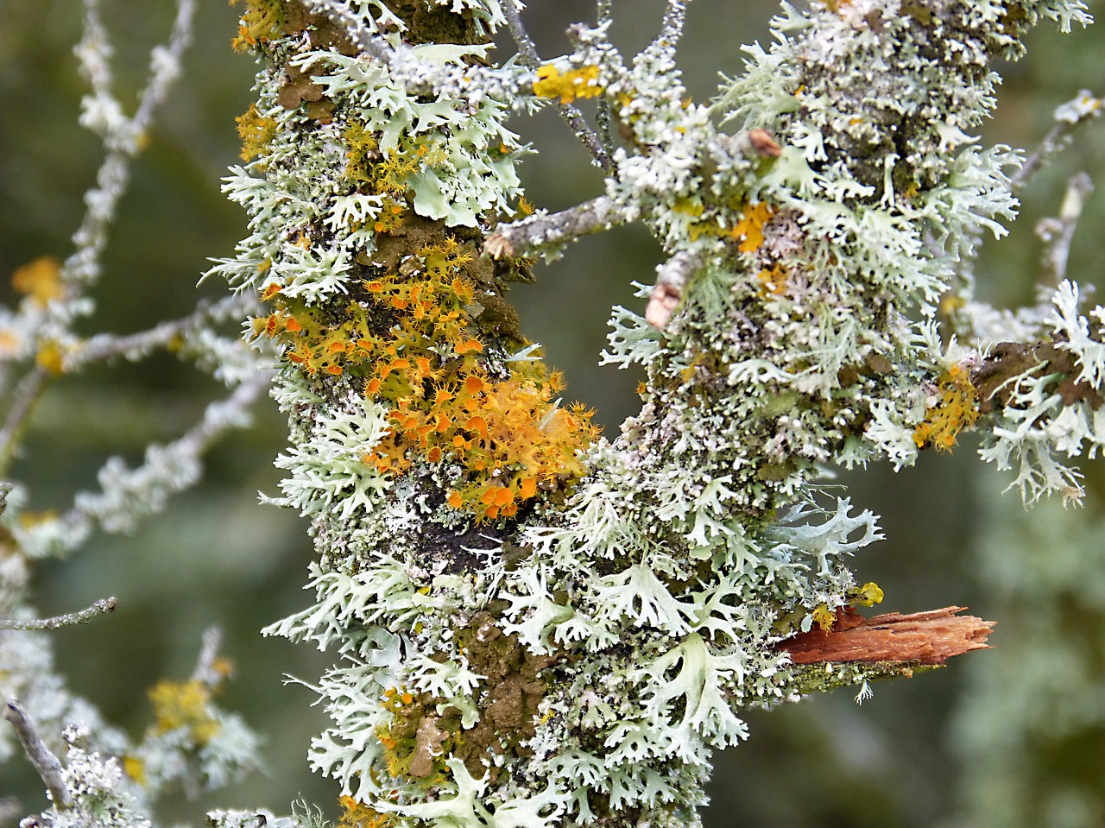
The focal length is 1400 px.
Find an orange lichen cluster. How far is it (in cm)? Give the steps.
Location: (438, 386)
Edges: (269, 287), (571, 482)
Size in pixels = sqrt((571 - 269)^2 + (482 - 287)^2) = 359 px
Actual size ≈ 5.5 cm
Depth = focal length * actual size / size in pixels = 1400 * 5.5 / 359 = 21.4 cm
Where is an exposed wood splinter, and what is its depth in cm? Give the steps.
Location: (892, 638)
Edges: (779, 647), (991, 629)
Size in pixels = sqrt((991 - 779)^2 + (647 - 629)^2) = 213 px
Actual size ≈ 3.2 cm
Depth = focal length * actual size / size in pixels = 1400 * 3.2 / 213 = 21.0 cm
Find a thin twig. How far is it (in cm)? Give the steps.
Location: (161, 468)
Edges: (62, 536), (272, 379)
Size in pixels = sqrt((272 - 62)^2 + (536 - 379)^2) = 262 px
Actual size ≈ 6.0 cm
Depth = focal length * actual size / size in pixels = 1400 * 6.0 / 262 = 32.1 cm
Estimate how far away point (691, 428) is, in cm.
20.6
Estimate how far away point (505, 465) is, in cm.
21.5
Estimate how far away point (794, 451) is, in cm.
20.3
